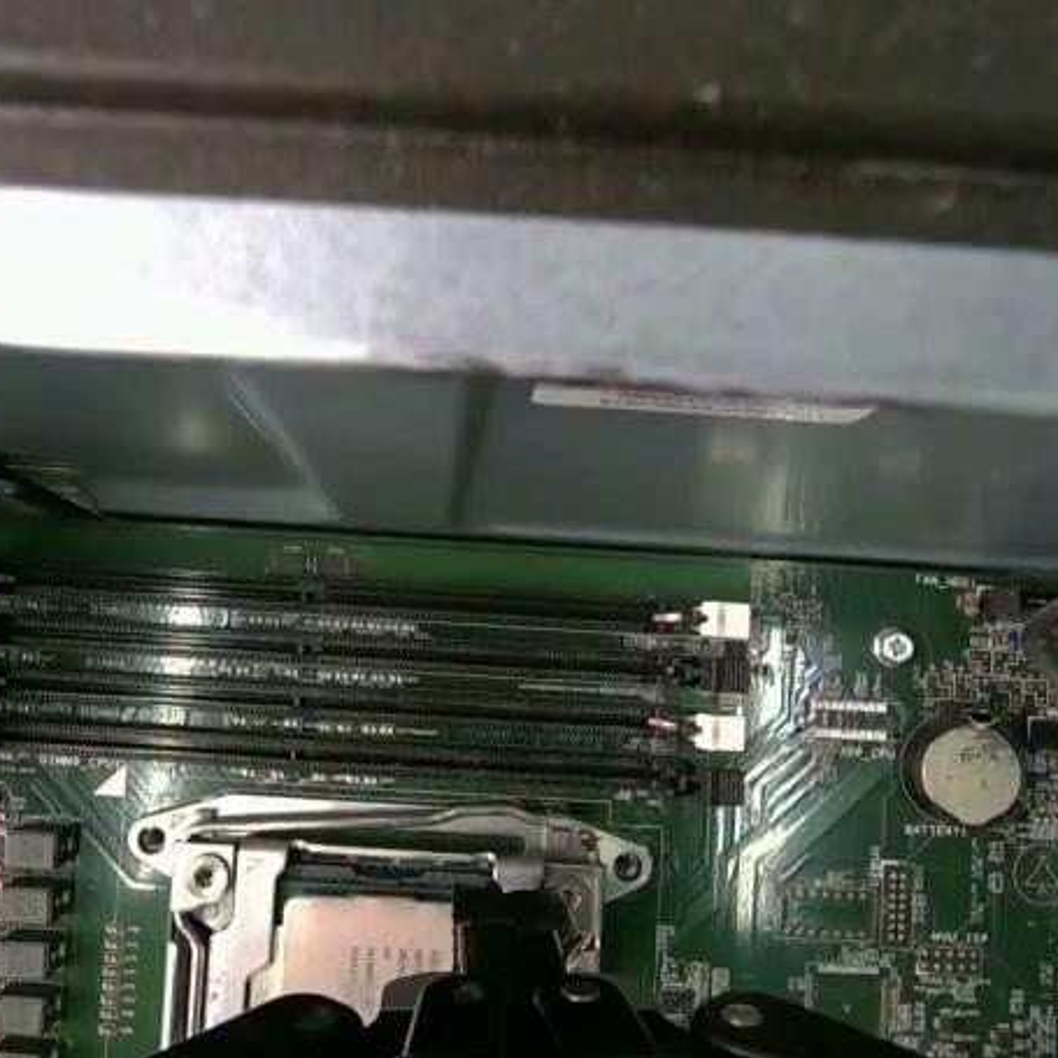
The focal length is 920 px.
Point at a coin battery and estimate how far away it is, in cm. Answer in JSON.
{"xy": [963, 766], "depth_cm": 17.9}
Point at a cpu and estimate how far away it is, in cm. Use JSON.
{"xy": [366, 952], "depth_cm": 17.3}
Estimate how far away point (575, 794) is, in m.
0.183
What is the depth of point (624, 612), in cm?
18.3
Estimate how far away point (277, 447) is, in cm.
13.5
